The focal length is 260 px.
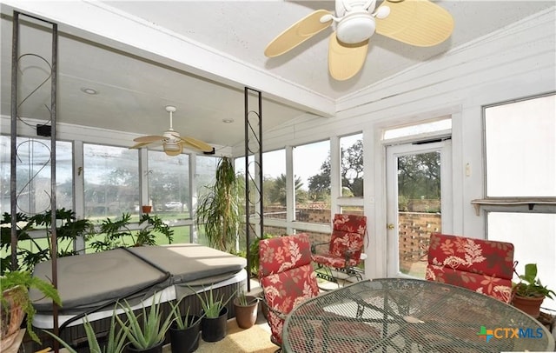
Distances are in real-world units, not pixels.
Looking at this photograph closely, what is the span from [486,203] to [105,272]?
12.9 ft

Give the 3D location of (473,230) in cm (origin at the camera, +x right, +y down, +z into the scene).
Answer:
(208, 58, 281)

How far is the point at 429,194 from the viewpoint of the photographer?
129 inches

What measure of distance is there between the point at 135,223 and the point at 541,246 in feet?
19.0

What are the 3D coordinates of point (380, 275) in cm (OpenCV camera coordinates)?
(140, 135, 362)

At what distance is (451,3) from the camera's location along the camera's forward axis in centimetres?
230

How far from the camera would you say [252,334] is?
261 centimetres

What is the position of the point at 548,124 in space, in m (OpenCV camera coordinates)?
(2.49, -0.48, 2.43)

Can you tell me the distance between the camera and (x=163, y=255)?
3406 millimetres

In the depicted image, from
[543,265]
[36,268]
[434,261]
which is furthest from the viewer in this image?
[36,268]

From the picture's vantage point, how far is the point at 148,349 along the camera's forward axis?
192 centimetres

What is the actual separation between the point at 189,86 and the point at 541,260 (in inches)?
168

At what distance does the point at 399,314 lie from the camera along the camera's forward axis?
4.67 ft

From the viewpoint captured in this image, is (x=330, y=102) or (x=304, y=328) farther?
(x=330, y=102)

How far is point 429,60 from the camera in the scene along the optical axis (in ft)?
10.4

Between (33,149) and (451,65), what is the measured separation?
19.6 ft

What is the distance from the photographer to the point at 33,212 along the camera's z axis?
13.5ft

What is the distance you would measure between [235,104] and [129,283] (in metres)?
2.86

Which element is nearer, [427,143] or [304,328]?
[304,328]

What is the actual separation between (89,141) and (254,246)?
3543 millimetres

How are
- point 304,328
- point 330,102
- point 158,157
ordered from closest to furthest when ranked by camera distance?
point 304,328
point 330,102
point 158,157

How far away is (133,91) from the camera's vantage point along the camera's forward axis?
3.45m

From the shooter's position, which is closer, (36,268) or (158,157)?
(36,268)
